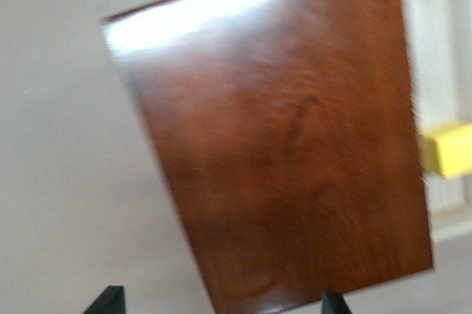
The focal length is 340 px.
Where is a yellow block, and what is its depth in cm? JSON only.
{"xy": [451, 147], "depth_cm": 38.4}
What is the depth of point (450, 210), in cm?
44.4
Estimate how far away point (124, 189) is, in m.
0.55
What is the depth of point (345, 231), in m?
0.36
